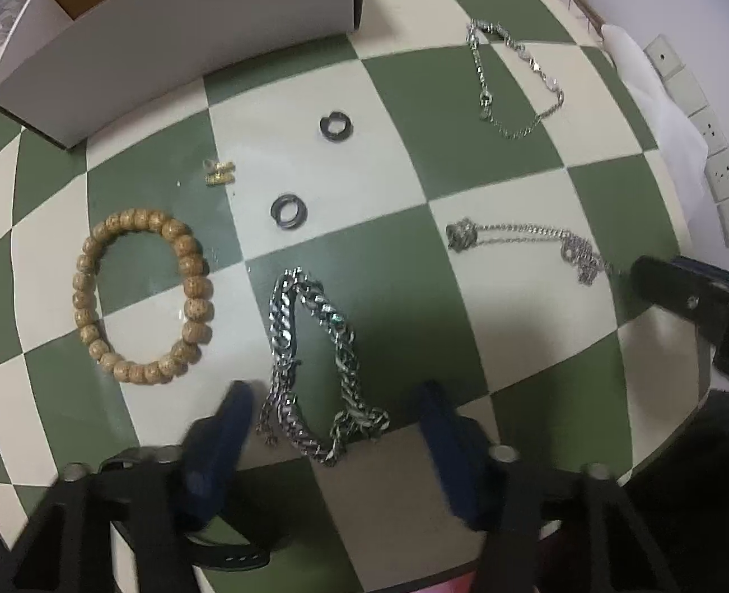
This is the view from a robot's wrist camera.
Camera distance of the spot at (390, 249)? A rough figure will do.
About 5 in
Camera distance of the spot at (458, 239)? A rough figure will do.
About 5 in
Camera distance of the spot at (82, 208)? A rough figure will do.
About 5 in
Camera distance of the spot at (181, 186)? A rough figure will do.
About 5 in
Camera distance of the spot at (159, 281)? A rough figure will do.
About 5 in
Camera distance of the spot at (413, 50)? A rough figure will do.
About 5 in
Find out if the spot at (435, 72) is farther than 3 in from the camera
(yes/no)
Yes
